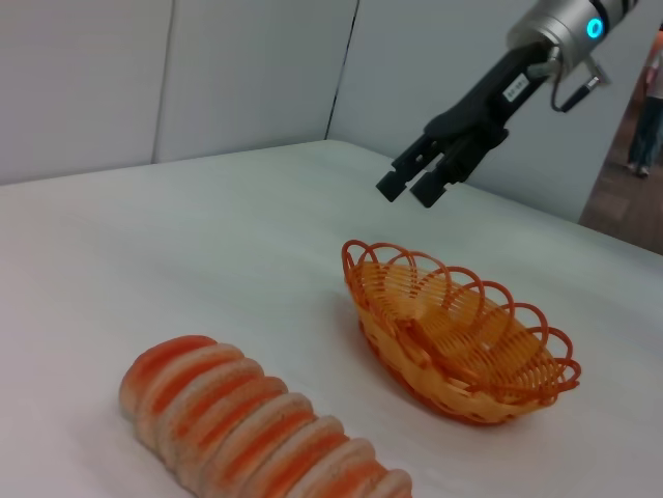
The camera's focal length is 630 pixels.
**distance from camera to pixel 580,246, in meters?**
0.724 m

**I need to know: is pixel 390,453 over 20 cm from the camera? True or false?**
true

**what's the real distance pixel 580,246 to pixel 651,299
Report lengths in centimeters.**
12.7 cm

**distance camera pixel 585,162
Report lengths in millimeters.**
814 mm

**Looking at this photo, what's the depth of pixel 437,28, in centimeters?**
85.5 cm

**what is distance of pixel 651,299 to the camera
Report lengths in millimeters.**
611 mm

